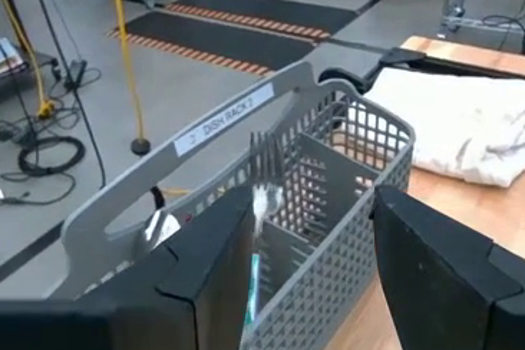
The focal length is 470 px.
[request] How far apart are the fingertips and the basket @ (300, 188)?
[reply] 33.5cm.
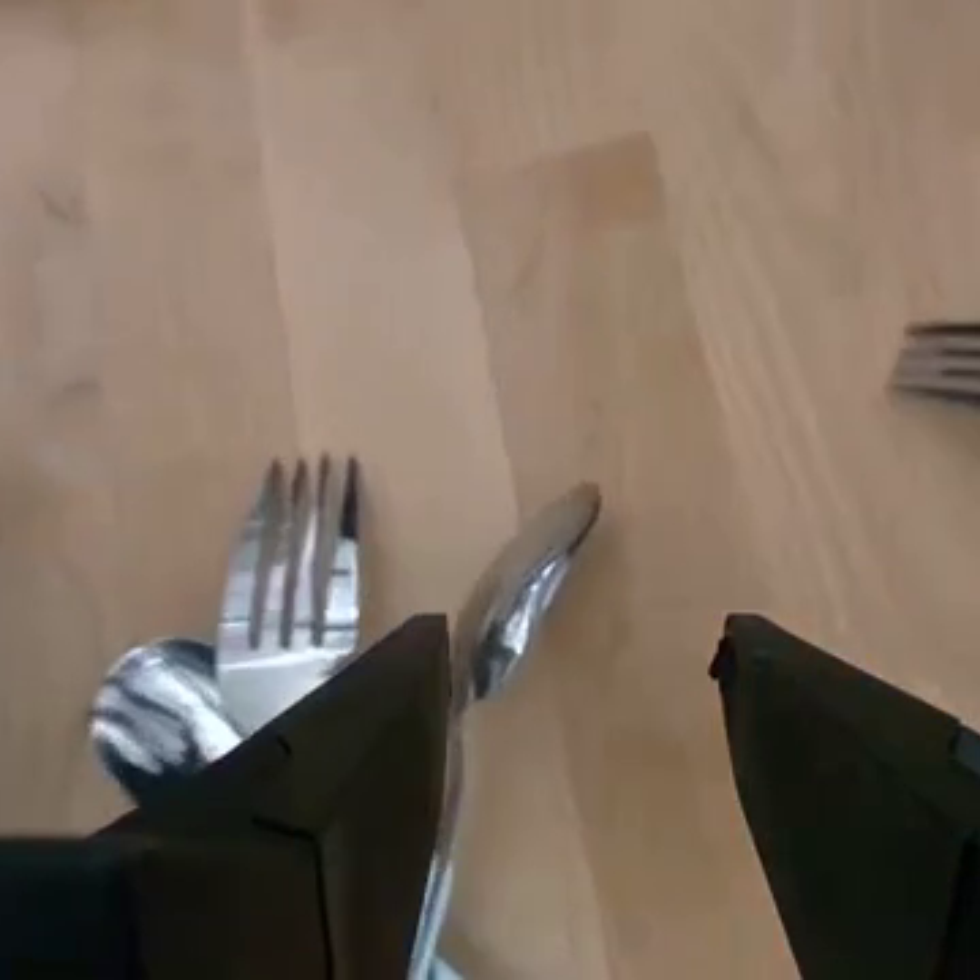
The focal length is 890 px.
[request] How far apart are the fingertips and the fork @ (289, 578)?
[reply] 10.6cm.
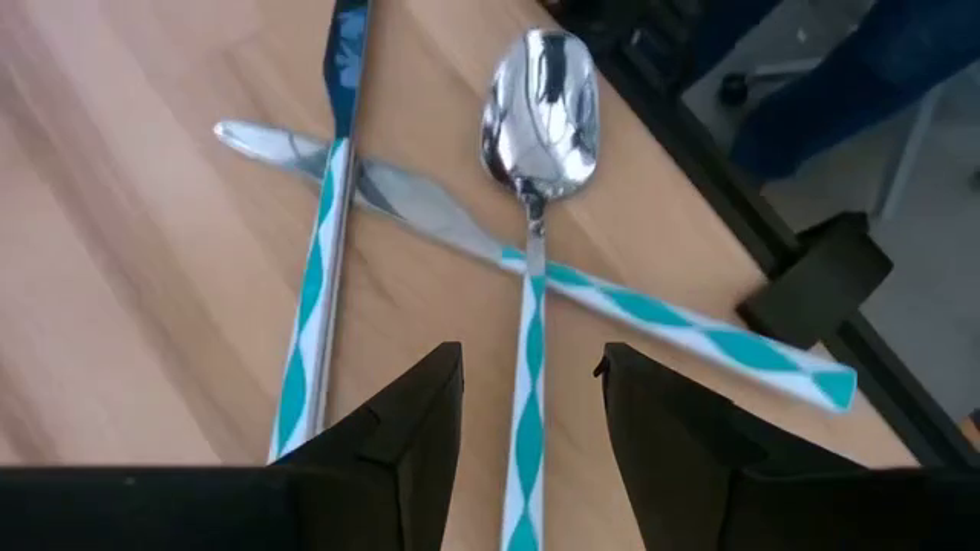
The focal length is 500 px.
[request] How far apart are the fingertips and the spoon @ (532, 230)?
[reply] 7.0cm.
